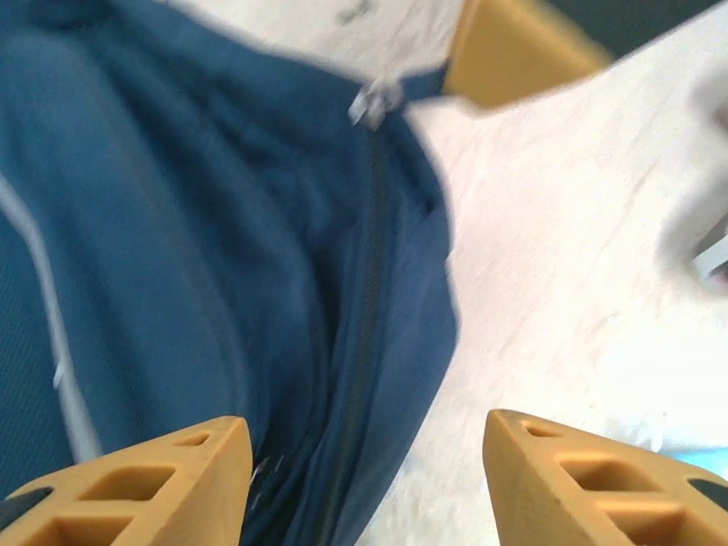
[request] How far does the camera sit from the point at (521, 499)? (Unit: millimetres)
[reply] The point at (521, 499) lies at roughly 73 mm from the camera.
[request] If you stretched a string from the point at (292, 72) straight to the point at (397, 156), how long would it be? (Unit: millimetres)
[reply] Going straight from the point at (292, 72) to the point at (397, 156) covers 54 mm.
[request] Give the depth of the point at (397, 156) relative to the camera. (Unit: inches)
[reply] From the viewpoint of this photo, the point at (397, 156) is 5.7 in away.
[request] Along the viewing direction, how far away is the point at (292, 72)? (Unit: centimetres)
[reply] The distance from the camera to the point at (292, 72) is 16.2 cm.
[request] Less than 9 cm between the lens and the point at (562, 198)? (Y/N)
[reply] N
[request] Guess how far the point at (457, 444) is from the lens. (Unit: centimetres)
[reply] The camera is separated from the point at (457, 444) by 18.0 cm.
